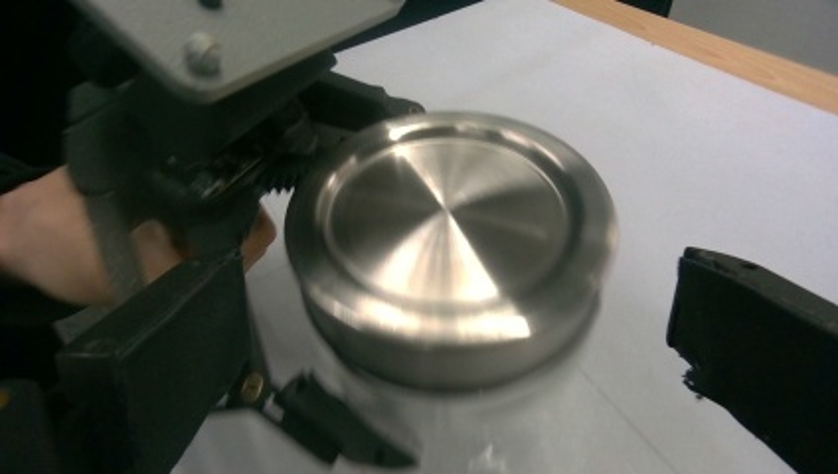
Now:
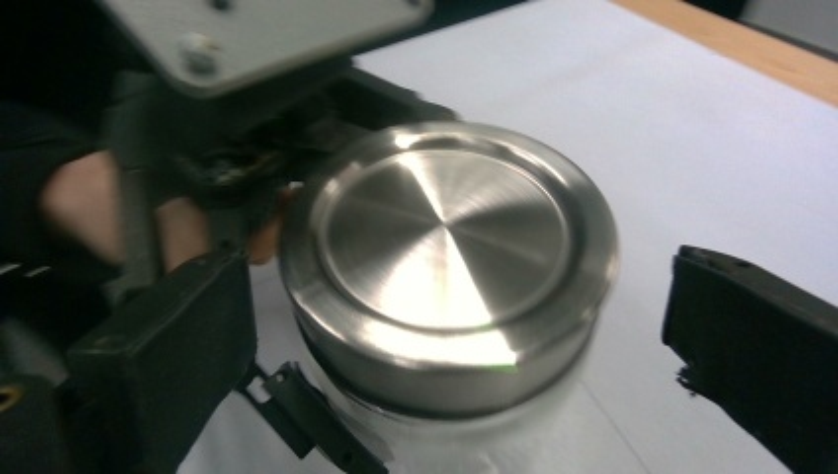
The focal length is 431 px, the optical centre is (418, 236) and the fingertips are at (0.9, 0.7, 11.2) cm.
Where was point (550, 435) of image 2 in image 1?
[559, 417]
